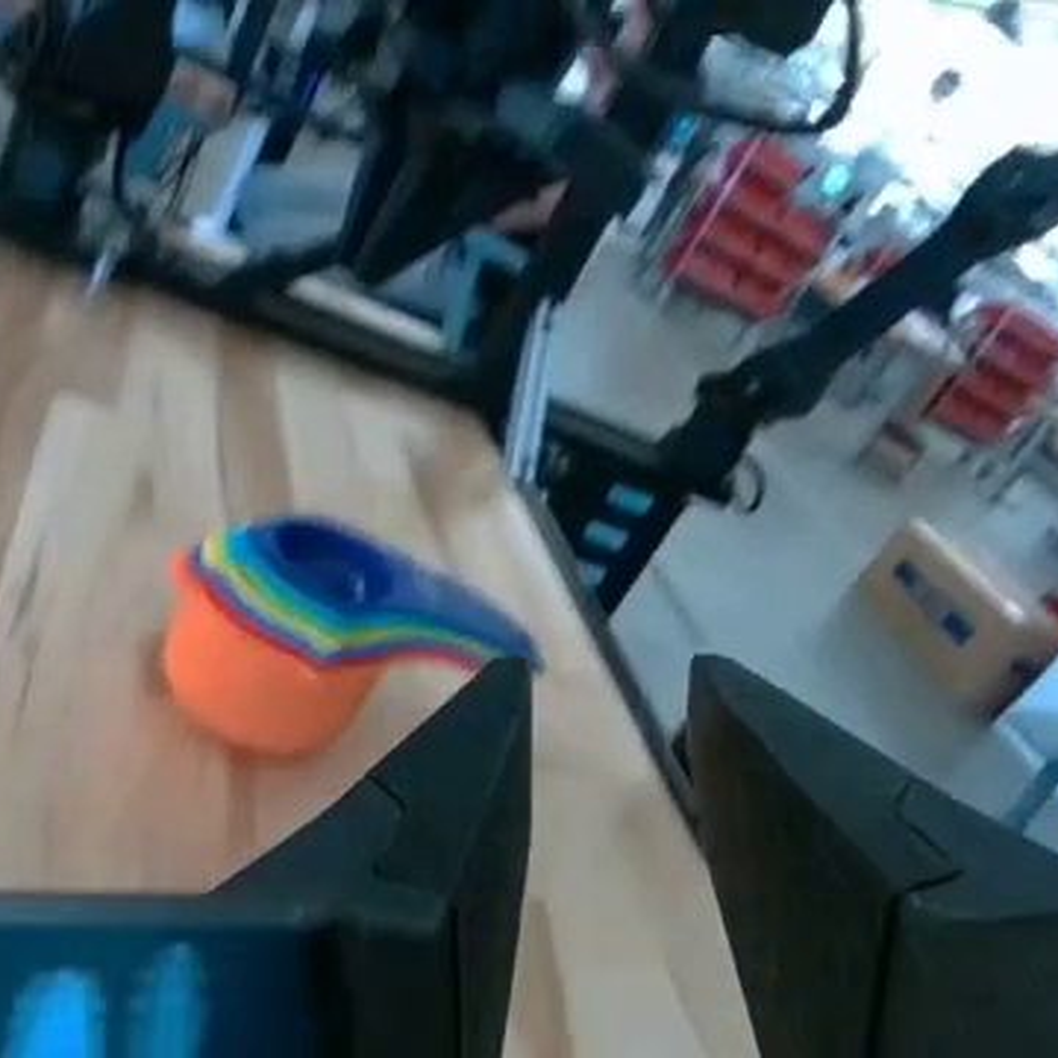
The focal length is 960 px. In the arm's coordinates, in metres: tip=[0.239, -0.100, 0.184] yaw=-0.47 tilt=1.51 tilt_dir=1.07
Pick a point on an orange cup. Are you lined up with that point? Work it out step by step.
Orange cup: at (277, 703)
Where the gripper would land if it went straight down: below the image
Gap right in the image ≈ -0.029 m
Gap up in the image ≈ 0.199 m
Image right, in the arm's axes = (cos(yaw), sin(yaw)) = (cos(-0.47), sin(-0.47)) = (0.892, -0.453)
Image up, in the arm's axes = (-sin(yaw), cos(yaw)) = (0.453, 0.892)
Move = gap right · image right + gap up · image up = -0.029 · (0.892, -0.453) + 0.199 · (0.453, 0.892) = (0.064, 0.191) m
New position = tip + move = (0.239, -0.100) + (0.064, 0.191) = (0.303, 0.091) m
Distance to move = √(0.064² + 0.191²) = 0.201 m
Lined up (within 0.02 m)? 0.201 ≥ 0.02, so no
